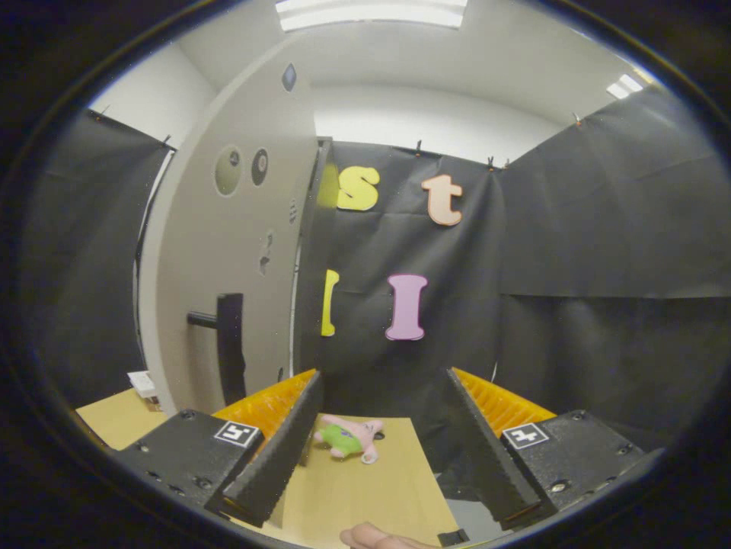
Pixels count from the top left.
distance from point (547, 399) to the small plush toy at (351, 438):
66 cm
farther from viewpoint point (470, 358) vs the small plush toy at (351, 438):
point (470, 358)
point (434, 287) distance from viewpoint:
94 cm
